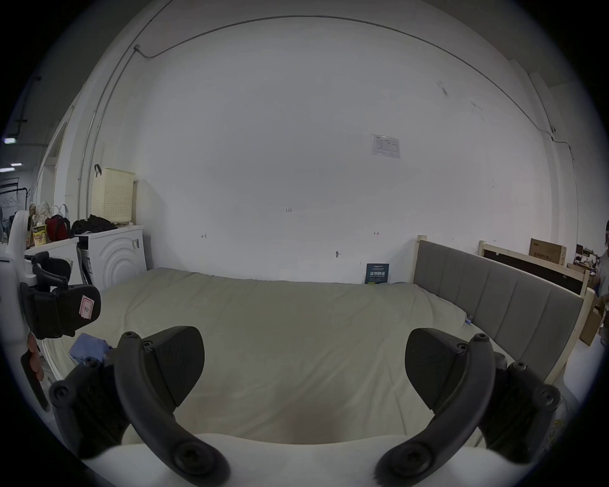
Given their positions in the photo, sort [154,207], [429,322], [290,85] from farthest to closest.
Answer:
[154,207] → [290,85] → [429,322]

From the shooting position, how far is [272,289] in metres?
1.009

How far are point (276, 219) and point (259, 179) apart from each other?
0.301 m

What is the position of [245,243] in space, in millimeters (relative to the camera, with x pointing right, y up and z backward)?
(-417, -1, -1222)

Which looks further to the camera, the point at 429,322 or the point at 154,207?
the point at 154,207

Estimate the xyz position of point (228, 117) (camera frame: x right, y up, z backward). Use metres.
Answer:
(-0.587, 0.972, -1.081)

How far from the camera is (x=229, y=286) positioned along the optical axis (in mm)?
1010

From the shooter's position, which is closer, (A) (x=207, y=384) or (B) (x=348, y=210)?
(A) (x=207, y=384)

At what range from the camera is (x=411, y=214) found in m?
1.162

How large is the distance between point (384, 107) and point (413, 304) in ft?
4.551

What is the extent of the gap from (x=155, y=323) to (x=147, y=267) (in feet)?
3.903

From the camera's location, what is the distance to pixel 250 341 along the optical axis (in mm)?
550

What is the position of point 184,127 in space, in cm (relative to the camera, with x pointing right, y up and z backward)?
(-101.3, 98.3, -108.9)

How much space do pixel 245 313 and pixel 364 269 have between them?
0.866m

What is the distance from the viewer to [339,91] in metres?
1.035

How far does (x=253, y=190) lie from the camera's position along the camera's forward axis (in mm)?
1169

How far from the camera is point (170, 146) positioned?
3.658 ft

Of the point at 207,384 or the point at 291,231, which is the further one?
the point at 291,231

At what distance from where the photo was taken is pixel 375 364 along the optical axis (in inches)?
17.57

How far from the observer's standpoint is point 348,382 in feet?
1.274

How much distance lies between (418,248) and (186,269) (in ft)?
5.900

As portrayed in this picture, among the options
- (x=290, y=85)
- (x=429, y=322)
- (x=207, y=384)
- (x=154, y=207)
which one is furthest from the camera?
(x=154, y=207)

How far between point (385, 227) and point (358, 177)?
0.399 meters
